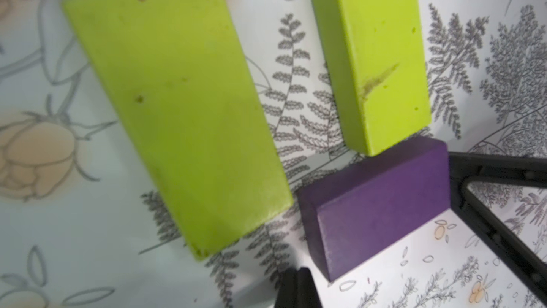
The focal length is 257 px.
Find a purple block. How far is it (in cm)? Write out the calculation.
Location: (374, 205)
Edges: (359, 161), (398, 240)
Size in pixels = sqrt((398 - 359)**2 + (240 - 161)**2) = 88 px
Actual size ~ 3.1 cm
Depth = focal length * actual size / size in pixels = 257 * 3.1 / 88 = 9.1 cm
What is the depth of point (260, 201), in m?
0.07
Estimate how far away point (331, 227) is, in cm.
8.2
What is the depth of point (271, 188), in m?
0.07
